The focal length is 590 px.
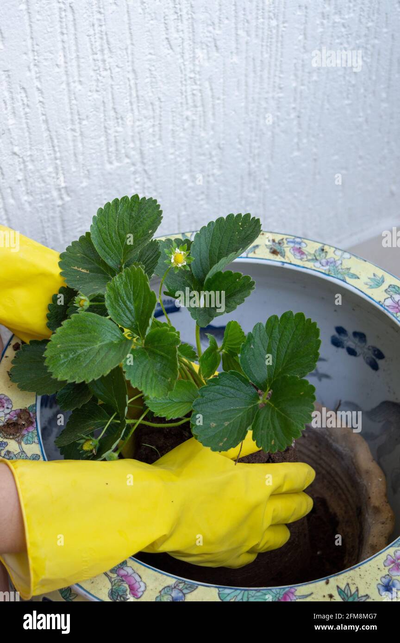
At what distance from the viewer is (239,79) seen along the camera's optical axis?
36.7 inches

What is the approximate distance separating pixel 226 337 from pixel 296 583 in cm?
34

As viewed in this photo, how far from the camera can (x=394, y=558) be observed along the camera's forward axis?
0.50 m

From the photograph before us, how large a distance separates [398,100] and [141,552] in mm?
979

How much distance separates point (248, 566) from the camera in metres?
0.66

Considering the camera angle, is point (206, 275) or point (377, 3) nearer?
point (206, 275)

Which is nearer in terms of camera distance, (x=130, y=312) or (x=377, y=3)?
(x=130, y=312)

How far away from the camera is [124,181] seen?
3.02 ft

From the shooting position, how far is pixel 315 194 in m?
1.21

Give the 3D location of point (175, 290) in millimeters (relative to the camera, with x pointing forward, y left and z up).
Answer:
(573, 24, 30)

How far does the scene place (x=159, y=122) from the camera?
2.94 feet

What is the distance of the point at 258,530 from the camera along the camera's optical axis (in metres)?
0.59

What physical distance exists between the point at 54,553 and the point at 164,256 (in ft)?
0.97

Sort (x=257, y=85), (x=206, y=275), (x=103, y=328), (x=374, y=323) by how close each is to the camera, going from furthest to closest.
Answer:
(x=257, y=85) → (x=374, y=323) → (x=206, y=275) → (x=103, y=328)

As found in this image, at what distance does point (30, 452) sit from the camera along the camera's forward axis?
0.57 meters

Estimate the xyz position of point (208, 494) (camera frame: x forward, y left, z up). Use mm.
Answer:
(562, -8, -164)

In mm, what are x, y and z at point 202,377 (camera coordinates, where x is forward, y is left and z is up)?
(586, -3, -56)

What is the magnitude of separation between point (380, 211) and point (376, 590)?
3.46 ft

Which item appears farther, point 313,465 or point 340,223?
point 340,223

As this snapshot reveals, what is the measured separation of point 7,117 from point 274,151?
1.69 feet

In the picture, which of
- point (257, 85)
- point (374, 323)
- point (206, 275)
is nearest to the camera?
point (206, 275)

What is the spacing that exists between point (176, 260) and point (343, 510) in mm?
445

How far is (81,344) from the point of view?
47cm
